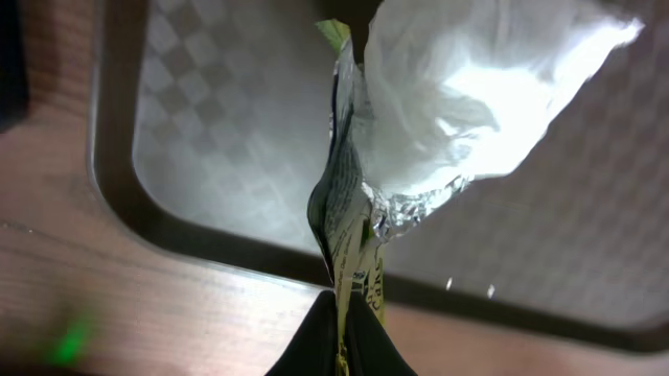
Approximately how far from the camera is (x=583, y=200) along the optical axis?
20.1 cm

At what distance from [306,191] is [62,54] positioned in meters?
0.127

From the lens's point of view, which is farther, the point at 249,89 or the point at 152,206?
the point at 152,206

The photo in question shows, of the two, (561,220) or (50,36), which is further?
(561,220)

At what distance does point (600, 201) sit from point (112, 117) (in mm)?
271

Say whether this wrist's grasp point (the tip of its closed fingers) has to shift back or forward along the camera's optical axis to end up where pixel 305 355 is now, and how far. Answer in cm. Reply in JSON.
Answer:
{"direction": "back", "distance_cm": 3.6}

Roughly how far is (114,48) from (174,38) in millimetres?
27

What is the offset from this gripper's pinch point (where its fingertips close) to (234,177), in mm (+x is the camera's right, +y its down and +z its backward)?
(-53, -40, -84)

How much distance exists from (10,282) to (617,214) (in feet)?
1.210

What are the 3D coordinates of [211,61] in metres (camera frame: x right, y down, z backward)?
(-0.057, -0.058, -0.153)

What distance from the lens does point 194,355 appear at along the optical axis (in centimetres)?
23.7

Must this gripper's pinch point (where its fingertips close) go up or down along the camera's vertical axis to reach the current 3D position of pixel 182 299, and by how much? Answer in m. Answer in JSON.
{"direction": "down", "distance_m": 0.036}

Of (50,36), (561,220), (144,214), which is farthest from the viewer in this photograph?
(561,220)

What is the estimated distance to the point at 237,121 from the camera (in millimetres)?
166

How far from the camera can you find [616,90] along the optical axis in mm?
172

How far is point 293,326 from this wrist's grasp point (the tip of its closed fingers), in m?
0.151

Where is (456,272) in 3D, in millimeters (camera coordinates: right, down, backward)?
(77, 54, -218)

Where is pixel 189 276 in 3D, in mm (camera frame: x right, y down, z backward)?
(-90, 53, -206)

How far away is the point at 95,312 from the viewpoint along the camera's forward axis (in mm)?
214

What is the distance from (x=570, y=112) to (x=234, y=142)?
174mm

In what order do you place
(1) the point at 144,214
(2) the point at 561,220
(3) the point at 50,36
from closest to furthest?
(3) the point at 50,36, (1) the point at 144,214, (2) the point at 561,220

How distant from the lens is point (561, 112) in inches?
6.90

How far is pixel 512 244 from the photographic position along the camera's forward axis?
0.694 ft

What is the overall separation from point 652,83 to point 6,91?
306 millimetres

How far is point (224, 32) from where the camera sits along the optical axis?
14.9cm

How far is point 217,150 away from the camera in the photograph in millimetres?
172
